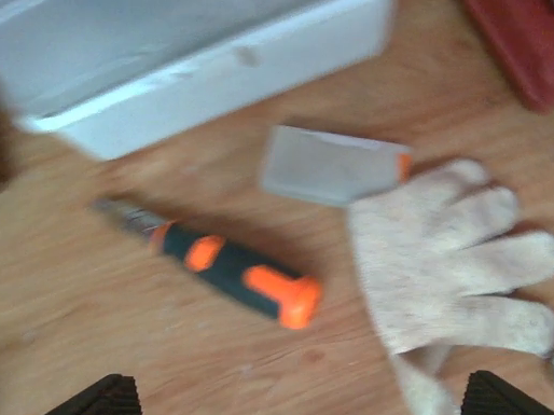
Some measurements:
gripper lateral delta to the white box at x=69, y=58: left by 5.3 in
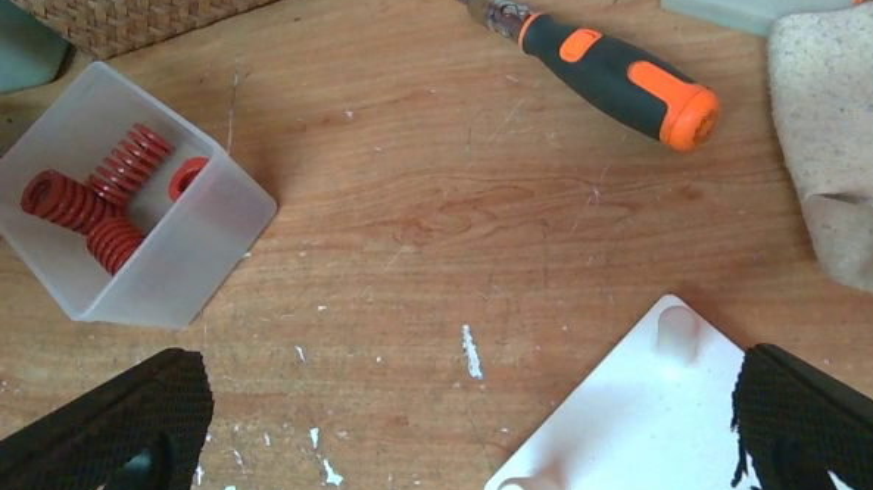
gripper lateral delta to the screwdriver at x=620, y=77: right by 2.9 in
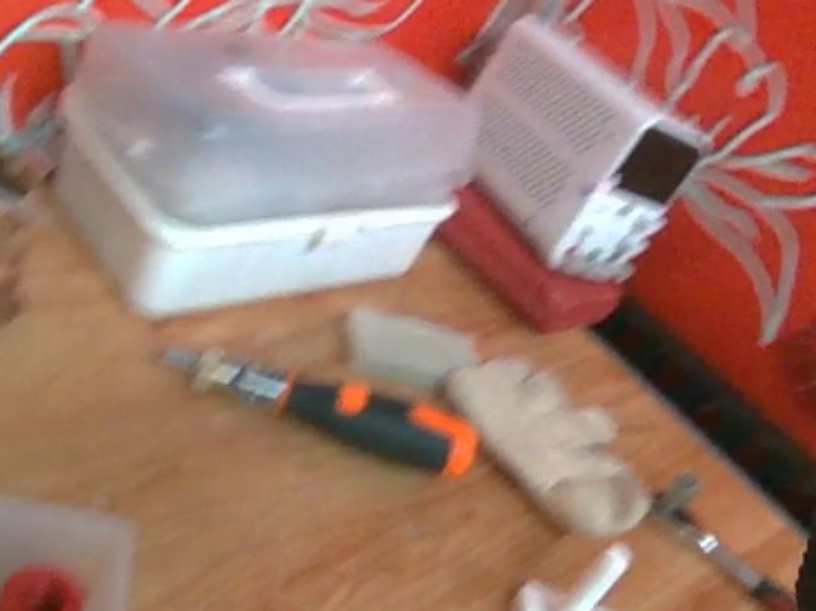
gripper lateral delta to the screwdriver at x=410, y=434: right by 0.6 in
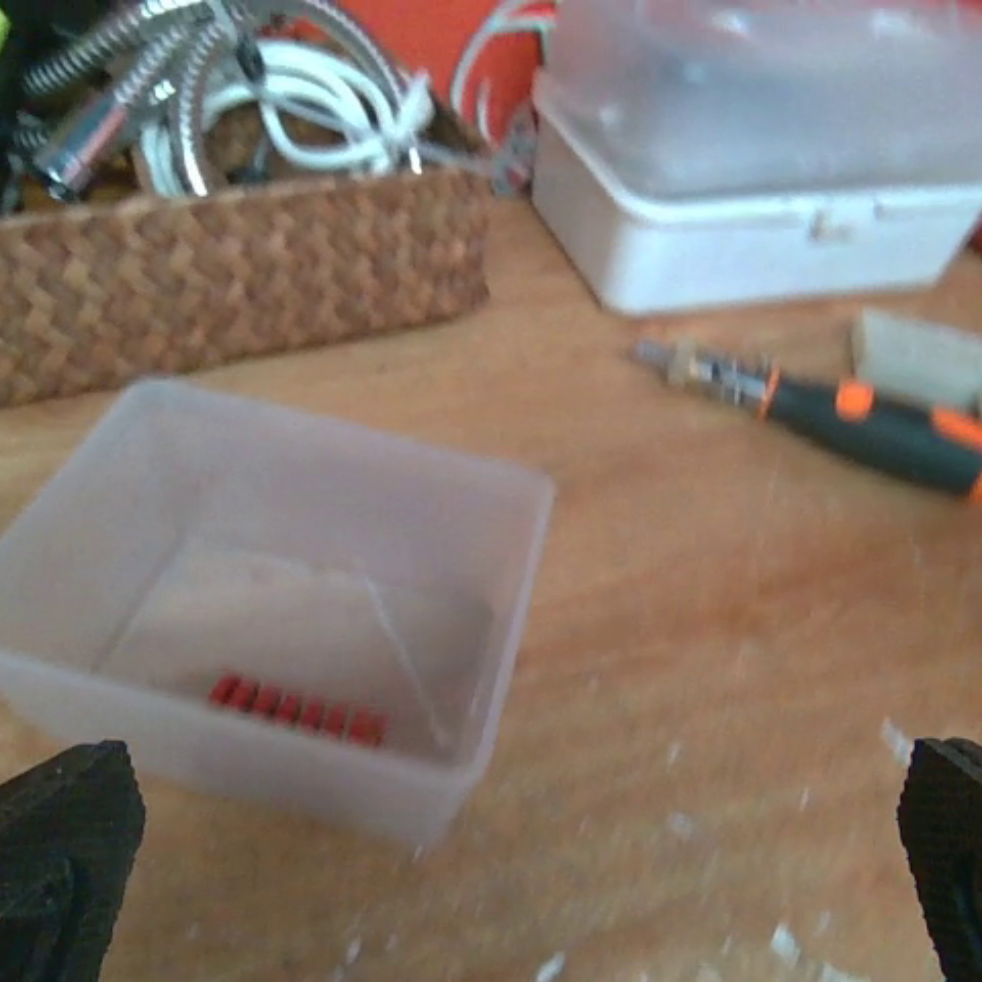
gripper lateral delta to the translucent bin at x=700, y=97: right by 3.3 in
